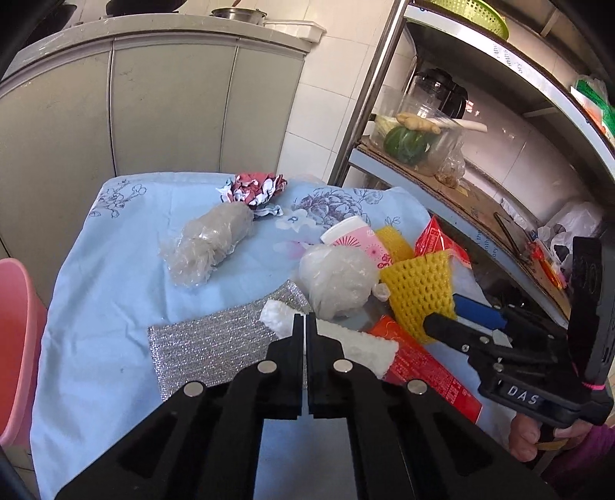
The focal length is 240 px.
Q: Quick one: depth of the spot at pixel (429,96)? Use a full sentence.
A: Looking through the camera, the spot at pixel (429,96) is about 49.6 cm away.
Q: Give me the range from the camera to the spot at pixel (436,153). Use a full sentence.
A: The range from the camera to the spot at pixel (436,153) is 45.5 cm.
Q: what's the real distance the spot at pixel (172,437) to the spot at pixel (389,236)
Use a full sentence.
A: Measured point to point, the spot at pixel (172,437) and the spot at pixel (389,236) are 27.3 cm apart.
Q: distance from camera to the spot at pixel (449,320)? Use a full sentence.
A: The spot at pixel (449,320) has a depth from the camera of 14.0 cm.
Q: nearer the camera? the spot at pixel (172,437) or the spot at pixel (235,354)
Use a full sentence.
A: Out of the spot at pixel (172,437) and the spot at pixel (235,354), closest to the camera is the spot at pixel (172,437).
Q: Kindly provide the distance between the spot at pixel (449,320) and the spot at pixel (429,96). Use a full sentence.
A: The actual distance between the spot at pixel (449,320) and the spot at pixel (429,96) is close to 68.2 cm.
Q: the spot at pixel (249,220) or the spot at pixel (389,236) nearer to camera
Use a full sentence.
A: Of the spot at pixel (249,220) and the spot at pixel (389,236), the lower depth value goes to the spot at pixel (249,220).
